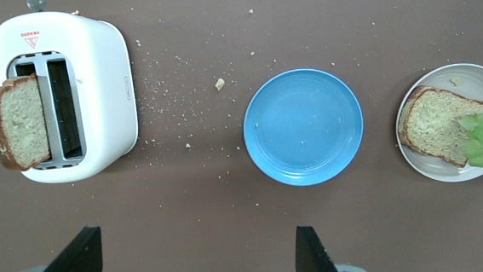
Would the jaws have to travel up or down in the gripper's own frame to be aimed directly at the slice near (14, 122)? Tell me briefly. It's up in the gripper's frame.
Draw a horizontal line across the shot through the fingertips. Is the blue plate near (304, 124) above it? Yes.
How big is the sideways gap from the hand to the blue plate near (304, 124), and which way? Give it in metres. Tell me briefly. About 0.152 m to the right.
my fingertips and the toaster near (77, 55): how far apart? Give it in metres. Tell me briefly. Roughly 0.322 m.
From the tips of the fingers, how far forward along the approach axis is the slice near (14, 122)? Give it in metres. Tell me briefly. I'd say 0.210 m.
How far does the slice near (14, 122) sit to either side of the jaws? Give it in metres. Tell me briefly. I'd say 0.224 m to the left.
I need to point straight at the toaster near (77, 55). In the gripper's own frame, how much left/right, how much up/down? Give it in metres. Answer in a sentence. The gripper should go 0.168 m to the left and 0.106 m up.
